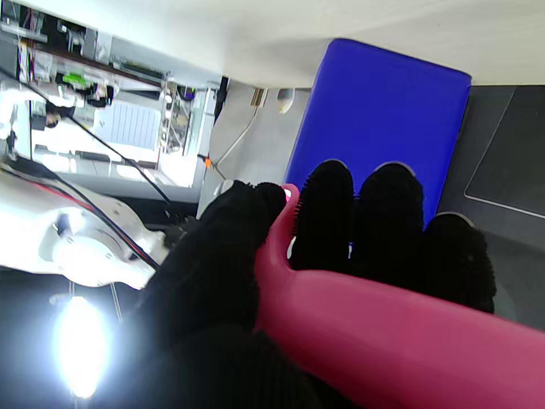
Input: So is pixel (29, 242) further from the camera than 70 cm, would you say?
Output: No.
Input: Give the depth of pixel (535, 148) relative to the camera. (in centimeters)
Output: Approximately 40.1 cm.
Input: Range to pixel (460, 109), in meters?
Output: Approximately 0.385 m.
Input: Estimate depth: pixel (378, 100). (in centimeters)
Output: Approximately 38.5 cm.
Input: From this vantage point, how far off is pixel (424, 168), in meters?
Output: Approximately 0.395 m.
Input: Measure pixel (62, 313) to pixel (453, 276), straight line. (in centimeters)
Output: Approximately 407.8 cm.
